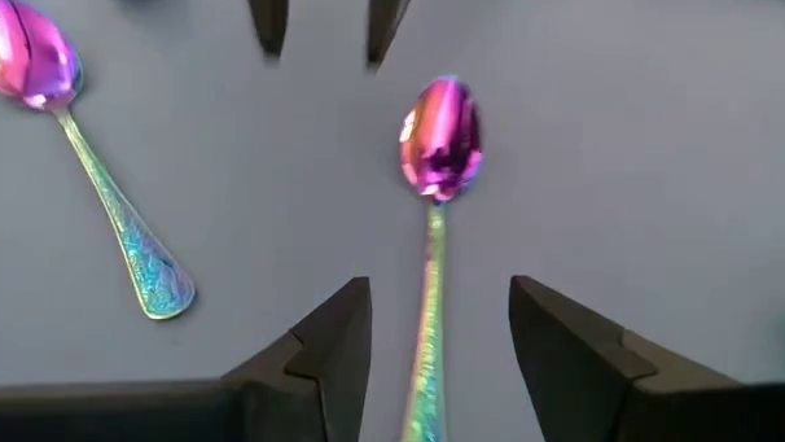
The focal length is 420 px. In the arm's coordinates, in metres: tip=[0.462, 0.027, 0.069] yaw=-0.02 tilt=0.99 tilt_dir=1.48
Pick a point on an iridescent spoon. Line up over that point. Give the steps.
Iridescent spoon: pixel (31, 69)
Going straight down, the gripper lands at: (401, 382)
Gap right in the image ≈ -0.190 m
Gap up in the image ≈ 0.137 m
Image right, in the arm's axes = (cos(yaw), sin(yaw)) = (cos(-0.02), sin(-0.02)) = (1.000, -0.020)
Image up, in the arm's axes = (-sin(yaw), cos(yaw)) = (0.020, 1.000)
Move = gap right × image right + gap up × image up = -0.190 × (1.000, -0.020) + 0.137 × (0.020, 1.000) = (-0.187, 0.141) m
Goal = tip + move = (0.462, 0.027) + (-0.187, 0.141) = (0.275, 0.168) m
Length of the move = √((-0.187)² + 0.141²) = 0.234 m
Lined up already (within 0.02 m)? 0.234 ≥ 0.02, so no
